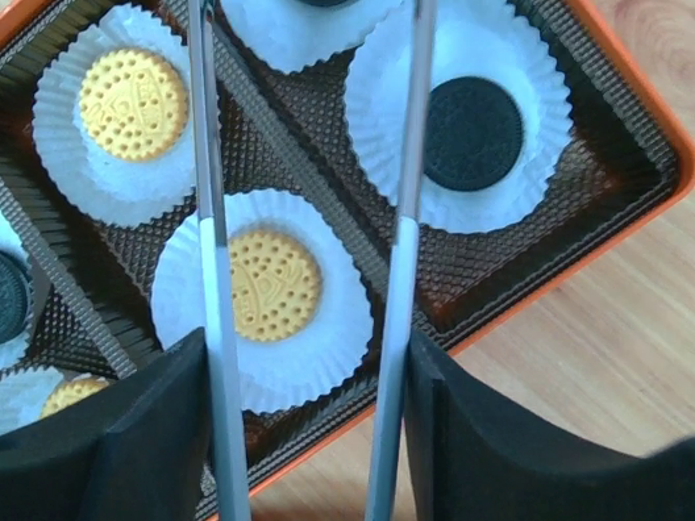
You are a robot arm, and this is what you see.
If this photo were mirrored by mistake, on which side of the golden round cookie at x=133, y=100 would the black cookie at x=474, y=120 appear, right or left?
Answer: left
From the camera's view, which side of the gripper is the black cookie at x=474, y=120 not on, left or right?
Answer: left
